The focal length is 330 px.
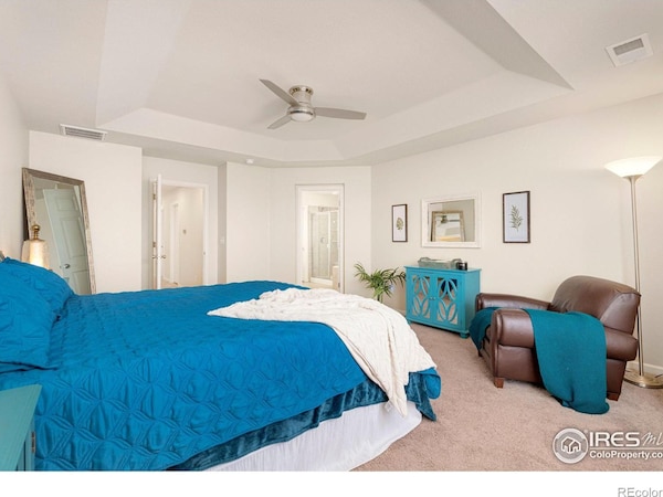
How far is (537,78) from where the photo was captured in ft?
9.51

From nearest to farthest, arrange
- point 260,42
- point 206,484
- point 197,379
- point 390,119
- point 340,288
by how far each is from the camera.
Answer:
point 206,484 → point 197,379 → point 260,42 → point 390,119 → point 340,288

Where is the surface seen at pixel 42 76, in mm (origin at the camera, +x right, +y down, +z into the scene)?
(-2224, -1324, 2589)

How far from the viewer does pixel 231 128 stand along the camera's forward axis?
15.0ft

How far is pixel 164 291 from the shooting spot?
2762 millimetres

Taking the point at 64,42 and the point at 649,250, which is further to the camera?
the point at 649,250

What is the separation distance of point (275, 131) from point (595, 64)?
140 inches

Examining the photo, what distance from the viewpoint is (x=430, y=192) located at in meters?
4.66

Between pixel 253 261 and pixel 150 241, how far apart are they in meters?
1.56

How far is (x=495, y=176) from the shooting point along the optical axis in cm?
397

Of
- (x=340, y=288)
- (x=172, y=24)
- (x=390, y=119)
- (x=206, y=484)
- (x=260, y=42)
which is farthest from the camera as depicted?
(x=340, y=288)

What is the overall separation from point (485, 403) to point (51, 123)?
4.80 m

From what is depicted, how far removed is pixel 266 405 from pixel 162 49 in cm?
253

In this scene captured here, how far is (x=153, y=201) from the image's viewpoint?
503cm

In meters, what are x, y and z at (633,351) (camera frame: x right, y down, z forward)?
(2.06, 0.70, 2.25)

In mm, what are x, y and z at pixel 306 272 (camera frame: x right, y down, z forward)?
(-657, 626, 8835)

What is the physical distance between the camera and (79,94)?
2.87 metres

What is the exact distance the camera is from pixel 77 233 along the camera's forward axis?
3972mm

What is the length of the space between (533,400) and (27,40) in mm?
4169

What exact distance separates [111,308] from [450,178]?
13.1ft

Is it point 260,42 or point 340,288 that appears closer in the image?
point 260,42

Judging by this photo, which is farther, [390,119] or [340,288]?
[340,288]

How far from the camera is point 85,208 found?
3.98 meters
